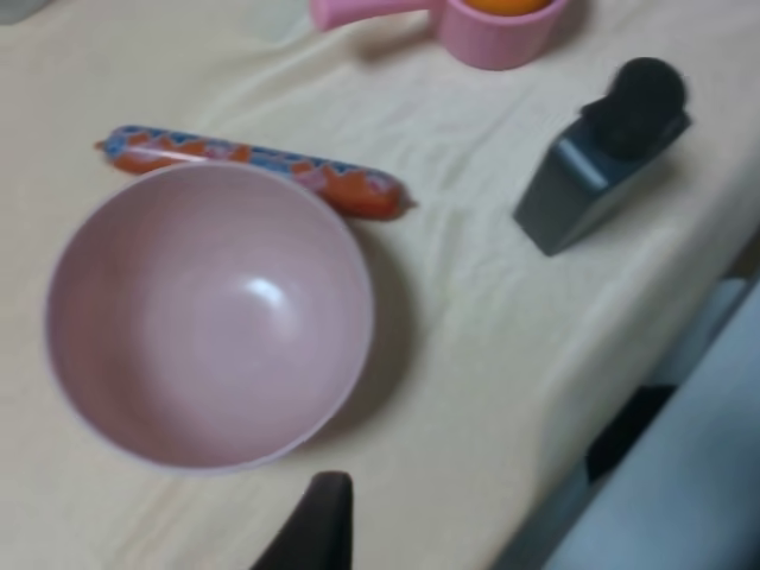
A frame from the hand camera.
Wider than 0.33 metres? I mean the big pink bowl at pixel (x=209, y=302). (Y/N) N
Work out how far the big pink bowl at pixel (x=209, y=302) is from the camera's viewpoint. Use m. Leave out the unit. 0.393
